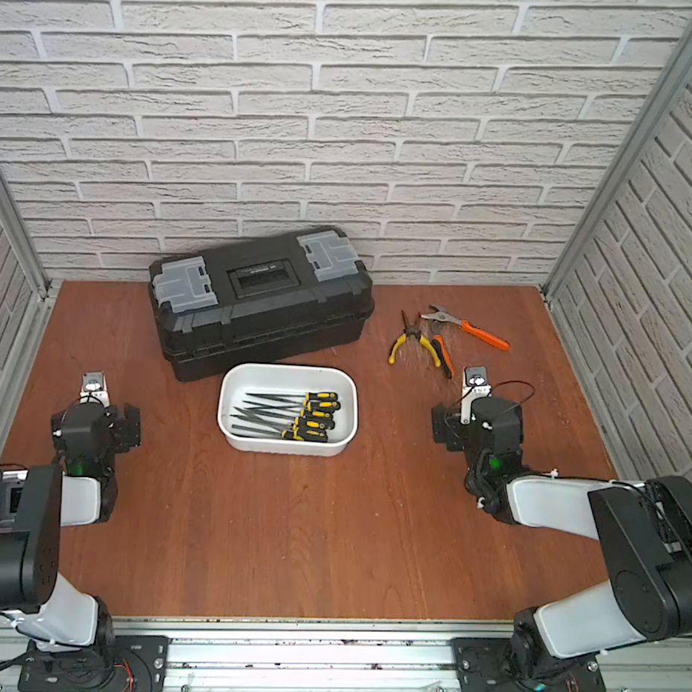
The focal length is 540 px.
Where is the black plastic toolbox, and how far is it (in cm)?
(301, 293), 98.0 cm
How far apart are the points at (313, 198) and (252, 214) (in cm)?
13.3
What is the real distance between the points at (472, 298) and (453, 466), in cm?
42.9
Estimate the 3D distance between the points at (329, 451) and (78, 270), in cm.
72.7
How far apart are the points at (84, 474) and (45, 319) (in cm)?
54.8
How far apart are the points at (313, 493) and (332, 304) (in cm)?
34.0
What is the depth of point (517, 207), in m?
1.107
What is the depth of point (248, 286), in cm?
98.6
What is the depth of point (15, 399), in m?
1.053
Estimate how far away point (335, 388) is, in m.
1.027
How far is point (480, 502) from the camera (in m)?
0.713
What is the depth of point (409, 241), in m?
1.193
